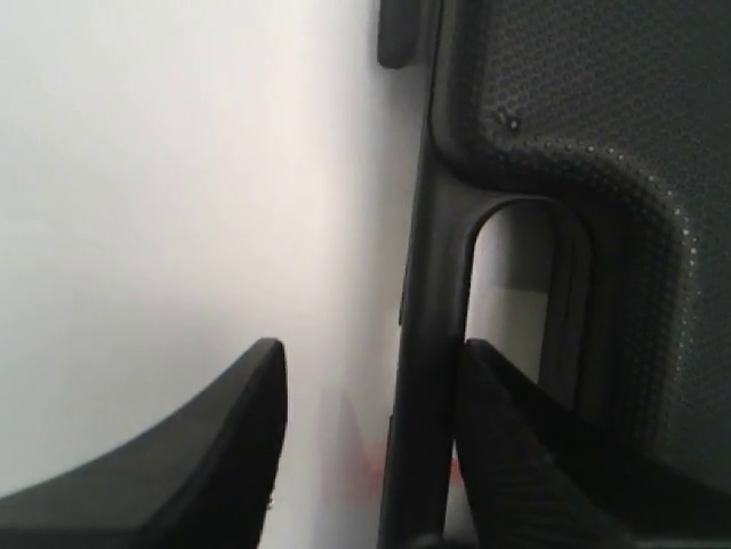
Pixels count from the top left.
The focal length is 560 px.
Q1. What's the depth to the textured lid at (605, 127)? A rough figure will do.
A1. about 4 in

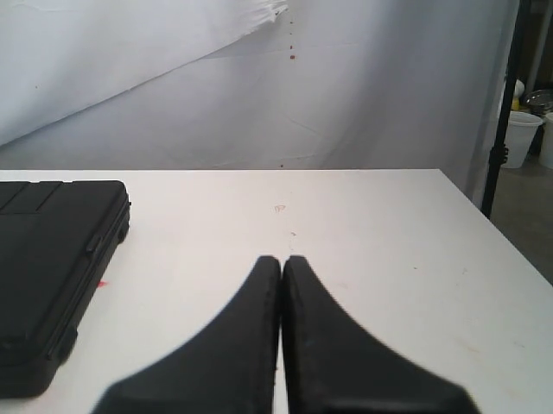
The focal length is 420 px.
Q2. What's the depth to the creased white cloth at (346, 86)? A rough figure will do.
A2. about 37 in

